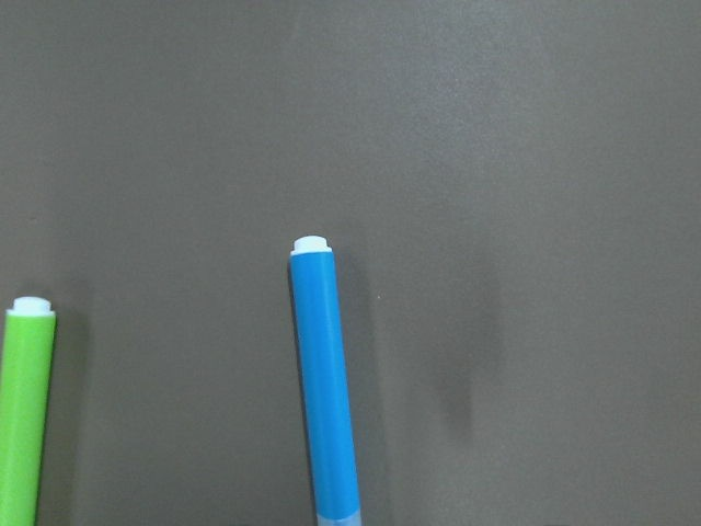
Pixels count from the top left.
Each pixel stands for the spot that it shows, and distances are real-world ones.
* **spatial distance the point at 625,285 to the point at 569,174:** 4.6 centimeters
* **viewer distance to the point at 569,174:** 19.0 centimeters
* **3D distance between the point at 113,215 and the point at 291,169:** 6.8 centimeters
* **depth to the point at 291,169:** 18.9 centimeters
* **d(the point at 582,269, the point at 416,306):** 6.3 centimeters
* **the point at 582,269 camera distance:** 18.8 centimeters
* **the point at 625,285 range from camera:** 18.8 centimeters
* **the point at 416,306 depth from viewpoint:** 18.7 centimeters
